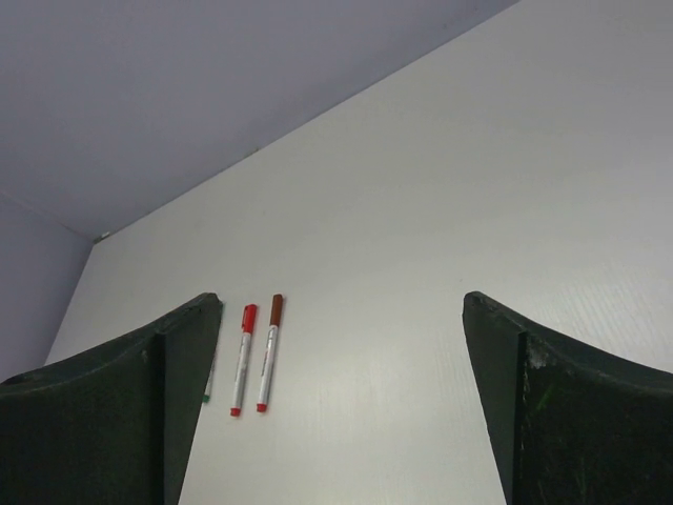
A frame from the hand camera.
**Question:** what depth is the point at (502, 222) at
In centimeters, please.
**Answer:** About 41.3 cm.

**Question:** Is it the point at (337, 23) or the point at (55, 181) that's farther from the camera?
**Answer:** The point at (55, 181).

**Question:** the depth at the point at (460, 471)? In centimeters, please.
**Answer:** About 31.9 cm.

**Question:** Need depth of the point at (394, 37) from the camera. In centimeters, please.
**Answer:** About 64.9 cm.

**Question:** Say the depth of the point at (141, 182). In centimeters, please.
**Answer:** About 86.5 cm.

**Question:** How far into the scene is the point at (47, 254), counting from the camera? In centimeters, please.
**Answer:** About 89.3 cm.

